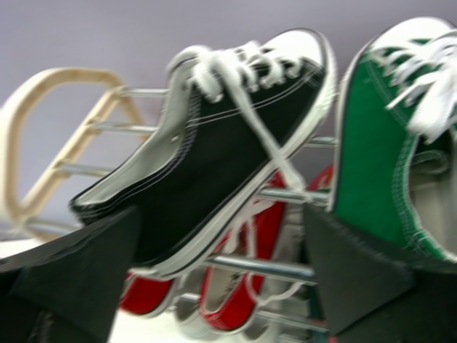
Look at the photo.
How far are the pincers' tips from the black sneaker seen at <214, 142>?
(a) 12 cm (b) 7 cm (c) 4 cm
(c) 4 cm
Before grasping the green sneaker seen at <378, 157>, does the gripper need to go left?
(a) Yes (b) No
(b) No
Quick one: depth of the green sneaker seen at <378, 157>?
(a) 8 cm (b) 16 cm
(b) 16 cm
